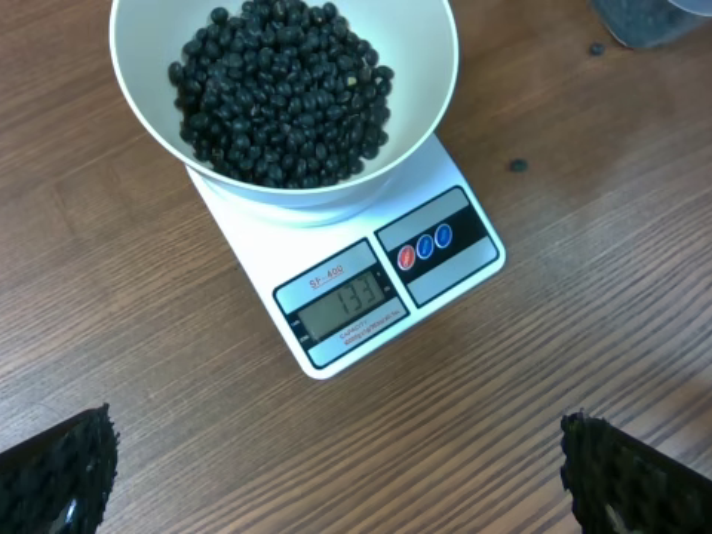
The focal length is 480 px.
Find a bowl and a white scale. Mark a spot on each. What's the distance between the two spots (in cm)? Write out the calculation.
Bowl: pixel (405, 27), depth ≈ 27.8 cm
White scale: pixel (353, 275), depth ≈ 29.5 cm
Offset in the image plane ≈ 14.7 cm
Depth offset = 29.5 - 27.8 = 1.7 cm
Straight-line distance = sqrt(offset in the image plane^2 + depth offset^2) = sqrt(14.7^2 + 1.7^2) = 14.8 cm
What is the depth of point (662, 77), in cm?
38.3
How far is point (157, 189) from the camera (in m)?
0.312
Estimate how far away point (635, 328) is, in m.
0.335
